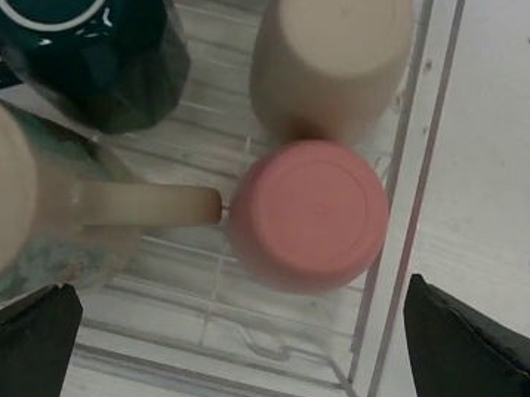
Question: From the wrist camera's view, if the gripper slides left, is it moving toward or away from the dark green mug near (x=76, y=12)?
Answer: toward

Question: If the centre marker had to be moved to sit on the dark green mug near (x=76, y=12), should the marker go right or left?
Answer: left

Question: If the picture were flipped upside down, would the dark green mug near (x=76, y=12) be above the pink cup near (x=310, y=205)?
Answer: no

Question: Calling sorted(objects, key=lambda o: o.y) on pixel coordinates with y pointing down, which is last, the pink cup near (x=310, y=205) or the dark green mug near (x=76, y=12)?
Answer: the pink cup

